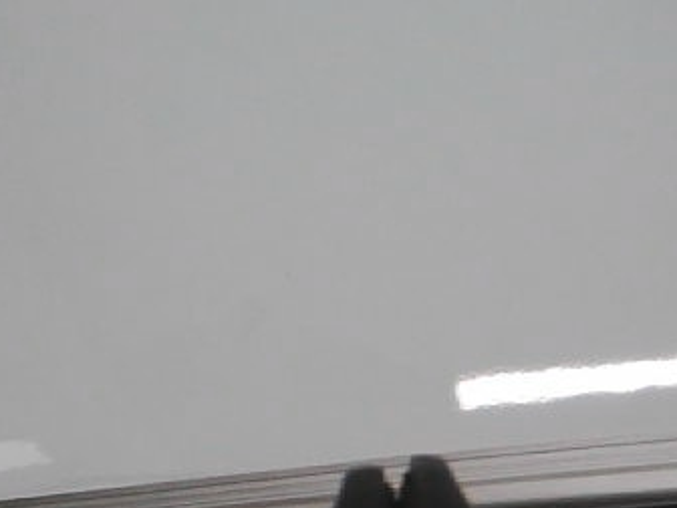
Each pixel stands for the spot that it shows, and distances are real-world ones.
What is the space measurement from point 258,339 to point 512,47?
12.6cm

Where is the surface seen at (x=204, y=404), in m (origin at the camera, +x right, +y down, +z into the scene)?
(-0.044, 0.049, 0.327)

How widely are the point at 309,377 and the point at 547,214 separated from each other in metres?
0.093

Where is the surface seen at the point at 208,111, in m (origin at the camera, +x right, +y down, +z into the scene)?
(-0.044, -0.048, 0.341)

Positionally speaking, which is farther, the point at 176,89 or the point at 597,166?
the point at 176,89

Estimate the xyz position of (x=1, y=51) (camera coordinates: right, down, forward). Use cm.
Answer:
(-11.9, -7.2, 36.2)

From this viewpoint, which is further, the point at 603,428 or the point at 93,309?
the point at 93,309

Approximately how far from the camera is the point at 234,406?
324 mm

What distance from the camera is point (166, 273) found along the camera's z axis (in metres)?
0.336

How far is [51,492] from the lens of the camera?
334 millimetres

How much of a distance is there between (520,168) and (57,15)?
6.82 inches

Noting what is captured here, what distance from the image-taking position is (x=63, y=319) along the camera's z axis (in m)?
0.342

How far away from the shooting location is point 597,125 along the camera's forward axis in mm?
309

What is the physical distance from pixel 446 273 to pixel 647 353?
67 millimetres

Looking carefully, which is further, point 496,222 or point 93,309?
point 93,309

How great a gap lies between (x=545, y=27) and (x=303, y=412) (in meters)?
0.147

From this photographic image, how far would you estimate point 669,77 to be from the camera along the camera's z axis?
30.6cm

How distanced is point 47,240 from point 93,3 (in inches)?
3.36

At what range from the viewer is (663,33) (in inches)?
12.13

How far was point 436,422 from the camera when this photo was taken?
309mm

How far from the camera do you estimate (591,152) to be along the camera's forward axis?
30.9 centimetres
